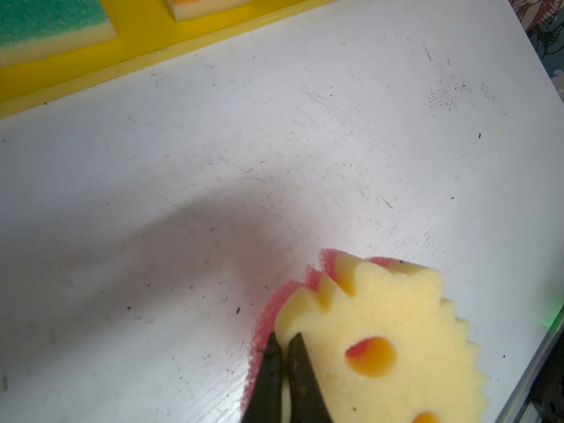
Taking the round yellow smiley-face sponge @ x=385, y=340 as the reference, the spot at pixel x=41, y=383 is farther away by 4.6 cm.
Comparing the spot at pixel x=292, y=23 and the spot at pixel x=472, y=73, the more distant object is the spot at pixel x=472, y=73.
Taking depth into account, the round yellow smiley-face sponge @ x=385, y=340 and the spot at pixel x=380, y=102 are 22.8 cm apart.
Between the spot at pixel x=444, y=240 and the spot at pixel x=145, y=251, the greater distance from the camera belongs to the spot at pixel x=444, y=240.
Looking through the camera, the spot at pixel x=380, y=102 is about 25.0 cm away.
distance from the spot at pixel x=145, y=251 to the spot at pixel x=41, y=383 is roughly 8.6 cm
In this image, the depth of the spot at pixel x=124, y=286 is roughly 16.1 cm.
